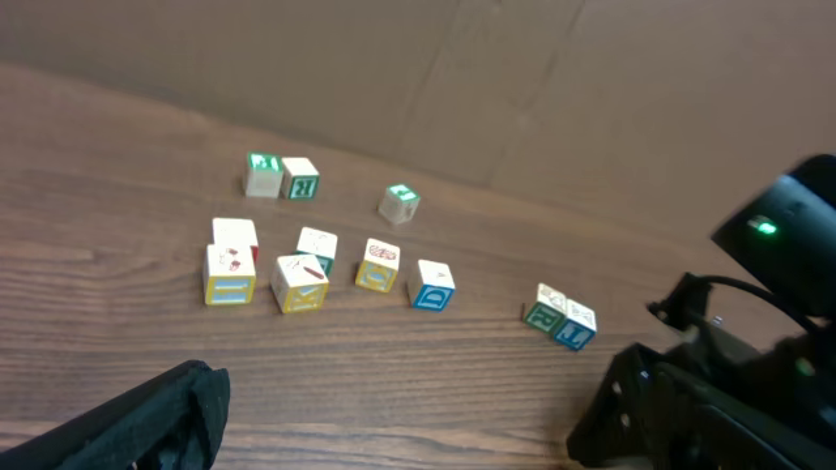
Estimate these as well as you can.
- hmm, the pale cube near (431, 286)... left of my hand or right? Tell me briefly.
- The lateral correction needed for the pale cube near (431, 286) is to the right.
- In 3D, how far are the fingertips from the numbered cube near (297, 280)? Tell me briefly.
- The distance from the fingertips to the numbered cube near (297, 280) is 22.4 cm.
- What's the range from the camera to the pale cube near (431, 286)? Tell me briefly.
- The pale cube near (431, 286) sits 35.8 cm from the camera.
